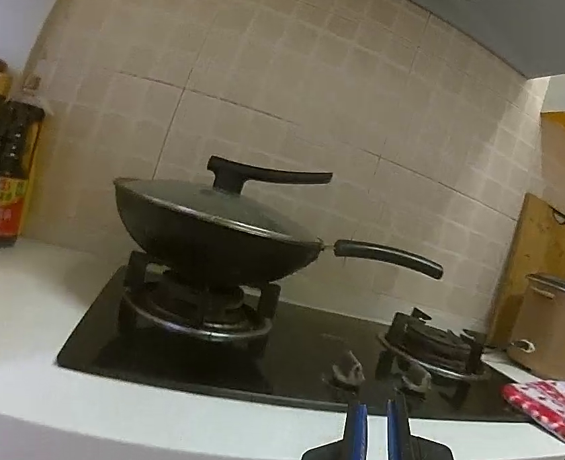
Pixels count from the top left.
Question: Distance of the gas hob at (218, 357) from the lens?
Answer: about 17.4in

Question: What distance is the point at (385, 154) from the camera at?
Answer: about 35.8in

Question: In this picture, how far from the camera is the lidded black wok at (218, 233)?
Answer: about 17.7in

Question: Can you measure the lidded black wok at (218, 233) to the gas hob at (218, 357)?
Answer: about 5.3in

Question: What depth would a depth sensor at the camera report for the point at (161, 364)?
Answer: about 15.0in

Question: Is the point at (239, 324) nearer to the camera than the point at (260, 412), or the other way round?
Answer: the point at (260, 412)

Question: camera to the point at (81, 347) distance pls
Answer: about 14.1in

